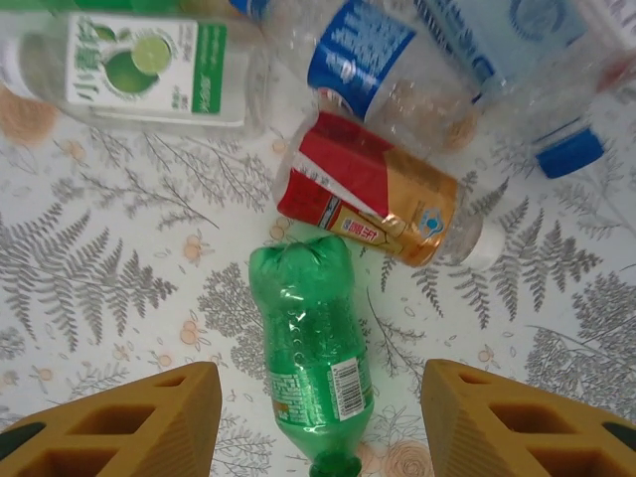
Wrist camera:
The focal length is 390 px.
What lateral direction should the gripper take to retreat from the red-and-gold bottle at pixel <378, 194>?
Options: left | right
-> left
Would going 18 cm forward leave the gripper's fingertips short of the red-and-gold bottle at pixel <378, 194>?
Options: No | Yes
-> No
Is the green bottle at pixel <307, 328> at a distance of more than 20 cm from the gripper's fingertips, in a straight line?
Options: No | Yes
-> No
To be placed on the red-and-gold bottle at pixel <378, 194>, does the green bottle at pixel <307, 328> have to go down or up in the frame?
Options: up | down
-> up
